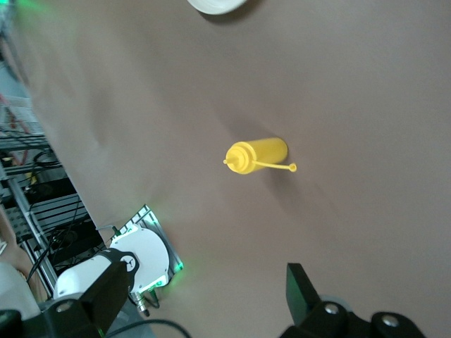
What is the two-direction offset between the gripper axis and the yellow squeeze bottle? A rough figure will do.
40mm right, then 51mm up.
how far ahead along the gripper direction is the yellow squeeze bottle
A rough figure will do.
~225mm.
